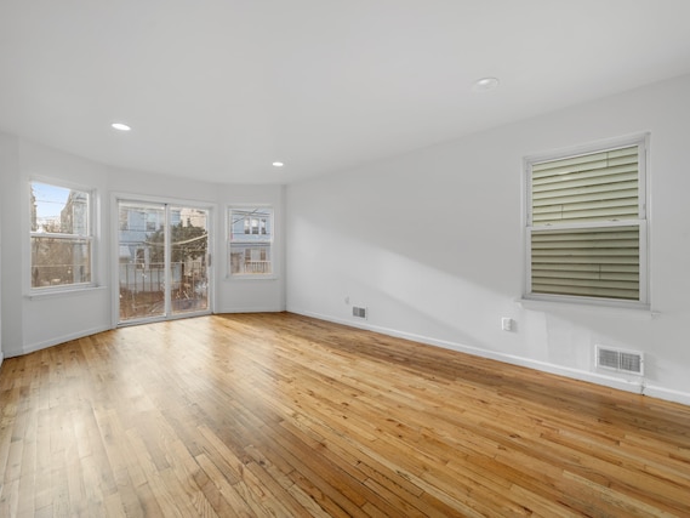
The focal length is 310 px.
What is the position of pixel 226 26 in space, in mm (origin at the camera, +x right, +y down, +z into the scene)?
(-716, -1399, 1867)

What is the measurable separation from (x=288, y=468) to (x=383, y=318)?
301cm

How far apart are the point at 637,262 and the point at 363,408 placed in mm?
2692

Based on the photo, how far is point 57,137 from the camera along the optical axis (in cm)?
358

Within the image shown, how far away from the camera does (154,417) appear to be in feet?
7.37

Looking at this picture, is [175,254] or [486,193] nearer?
[486,193]

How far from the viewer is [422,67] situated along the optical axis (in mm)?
2293

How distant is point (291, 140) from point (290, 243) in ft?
8.96

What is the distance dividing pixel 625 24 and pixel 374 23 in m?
1.52

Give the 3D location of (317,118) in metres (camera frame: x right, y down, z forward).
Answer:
(-0.28, -1.42, 3.15)

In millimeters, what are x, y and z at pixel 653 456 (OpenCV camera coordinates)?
(1822, 1170, 1878)

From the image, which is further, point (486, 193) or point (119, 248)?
point (119, 248)

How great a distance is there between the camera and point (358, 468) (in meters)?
1.75

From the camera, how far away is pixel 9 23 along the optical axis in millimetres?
1821

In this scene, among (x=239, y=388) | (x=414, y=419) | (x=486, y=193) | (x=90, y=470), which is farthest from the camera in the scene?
(x=486, y=193)

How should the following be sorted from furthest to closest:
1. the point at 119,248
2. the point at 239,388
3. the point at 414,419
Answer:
the point at 119,248
the point at 239,388
the point at 414,419

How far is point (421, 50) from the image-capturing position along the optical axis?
2101mm

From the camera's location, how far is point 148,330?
4700mm

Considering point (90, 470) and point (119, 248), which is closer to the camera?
point (90, 470)

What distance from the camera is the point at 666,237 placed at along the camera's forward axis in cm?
258

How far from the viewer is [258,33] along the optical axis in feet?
6.36

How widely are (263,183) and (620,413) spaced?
19.1ft

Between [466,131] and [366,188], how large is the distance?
167 centimetres
